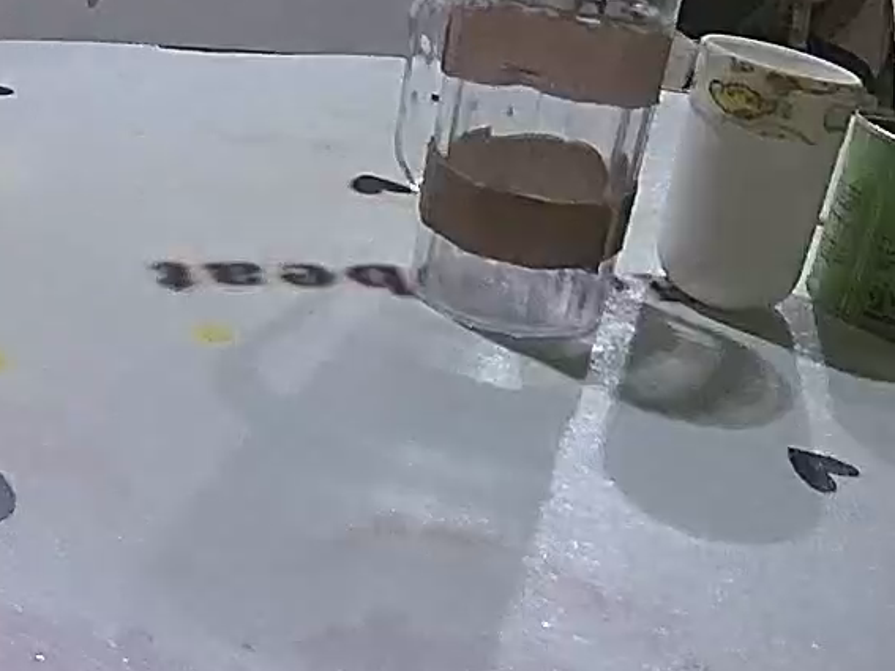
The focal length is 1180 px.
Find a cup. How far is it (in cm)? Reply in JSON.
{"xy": [764, 123], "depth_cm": 41.5}
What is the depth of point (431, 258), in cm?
41.0
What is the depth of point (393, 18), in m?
1.31
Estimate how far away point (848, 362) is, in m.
0.45
